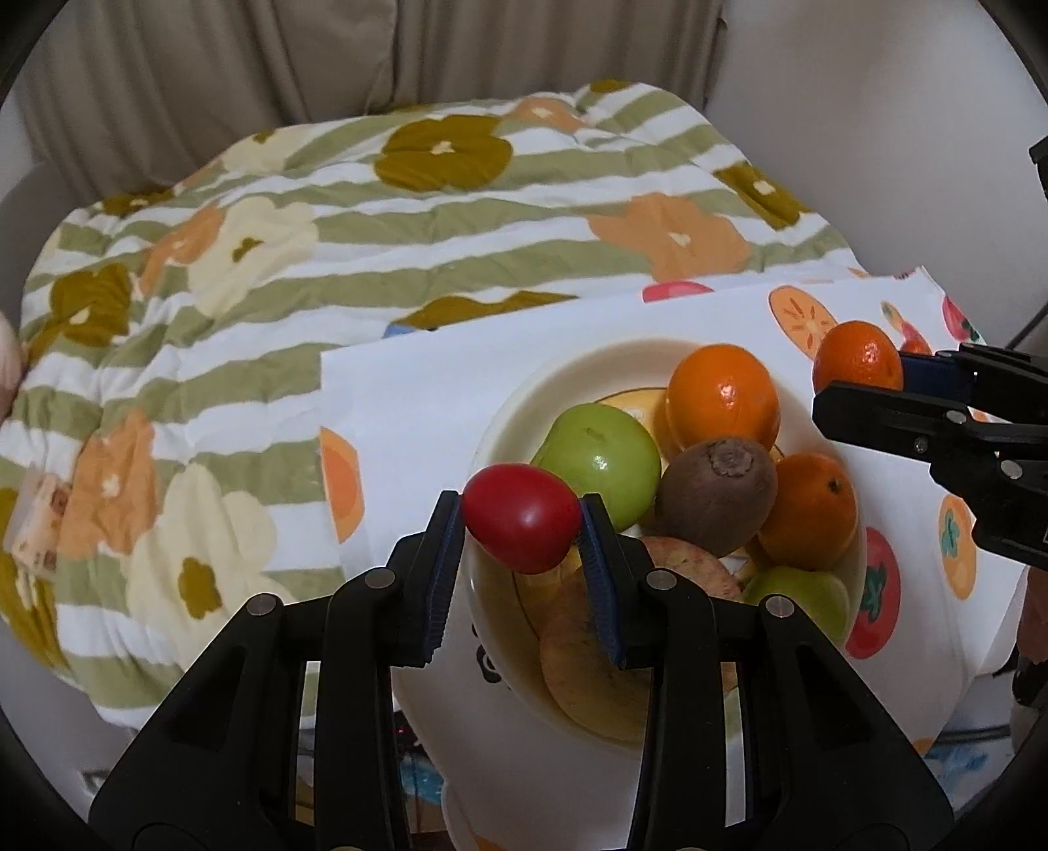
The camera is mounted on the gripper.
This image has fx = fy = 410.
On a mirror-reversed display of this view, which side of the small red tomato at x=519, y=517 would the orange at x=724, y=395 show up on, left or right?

Left

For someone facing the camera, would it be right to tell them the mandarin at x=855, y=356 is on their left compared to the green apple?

Yes

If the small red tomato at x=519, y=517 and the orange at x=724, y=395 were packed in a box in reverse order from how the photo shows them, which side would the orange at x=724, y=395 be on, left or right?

Left

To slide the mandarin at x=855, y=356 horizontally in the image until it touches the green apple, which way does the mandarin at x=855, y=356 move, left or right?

Left

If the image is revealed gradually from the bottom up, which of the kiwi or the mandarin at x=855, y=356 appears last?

The mandarin

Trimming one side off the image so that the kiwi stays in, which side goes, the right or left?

Left

